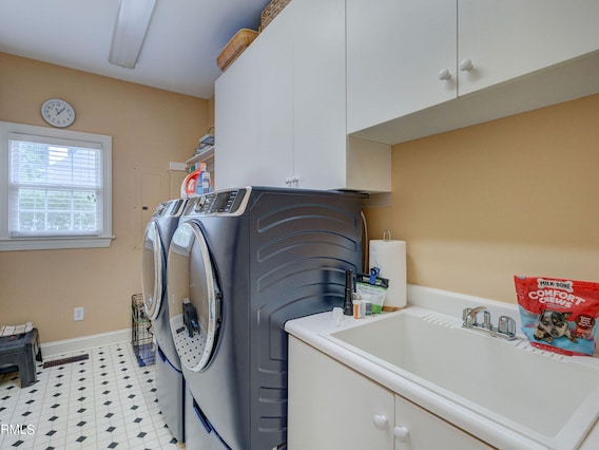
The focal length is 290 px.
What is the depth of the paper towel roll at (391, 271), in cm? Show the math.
Edge pixels: (387, 239), (388, 308)
Actual size ≈ 31.5 cm
Size in pixels = √((388 − 387)² + (308 − 239)²) = 69 px
Distance from the camera = focal length × actual size ÷ size in pixels = 290 × 31.5 ÷ 69 = 132.4 cm
